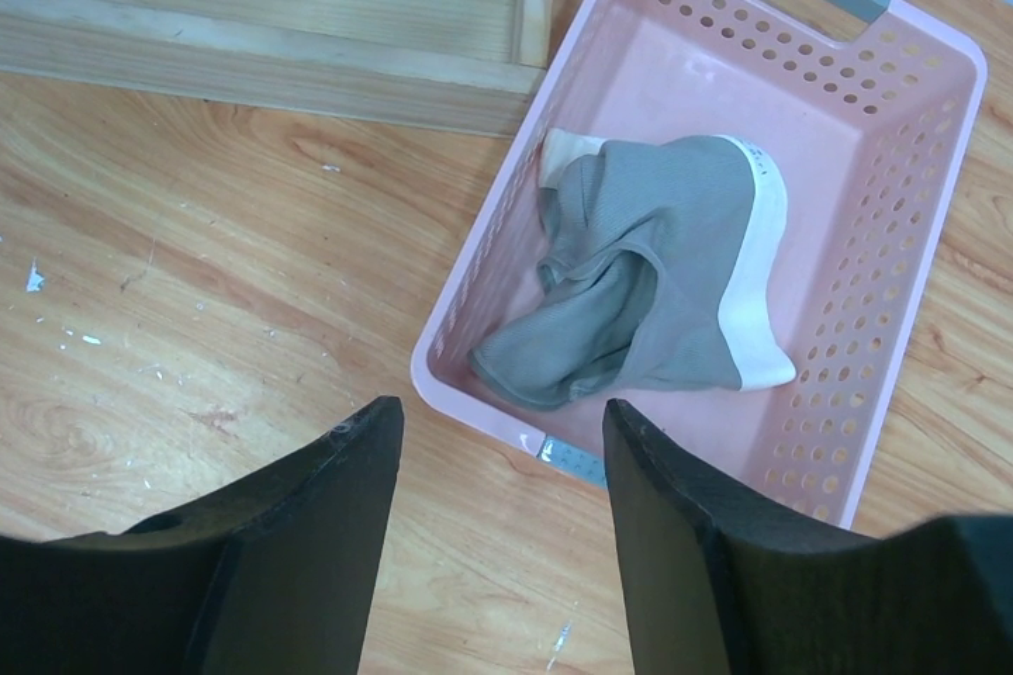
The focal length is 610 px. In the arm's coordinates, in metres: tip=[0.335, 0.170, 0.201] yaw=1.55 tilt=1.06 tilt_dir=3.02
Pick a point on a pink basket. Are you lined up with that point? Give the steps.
Pink basket: at (919, 211)
Spot straight below the gripper: (470, 428)
Offset right in the image ≈ 0.233 m
Offset up in the image ≈ 0.113 m
Image right, in the arm's axes = (cos(yaw), sin(yaw)) = (cos(1.55), sin(1.55)) = (0.021, 1.000)
Image up, in the arm's axes = (-sin(yaw), cos(yaw)) = (-1.000, 0.021)
Move = offset right × image right + offset up × image up = 0.233 × (0.021, 1.000) + 0.113 × (-1.000, 0.021) = (-0.108, 0.235) m
New position = tip + move = (0.335, 0.170) + (-0.108, 0.235) = (0.227, 0.405) m
Length of the move = √((-0.108)² + 0.235²) = 0.259 m
Lined up (within 0.02 m)? 0.259 ≥ 0.02, so no
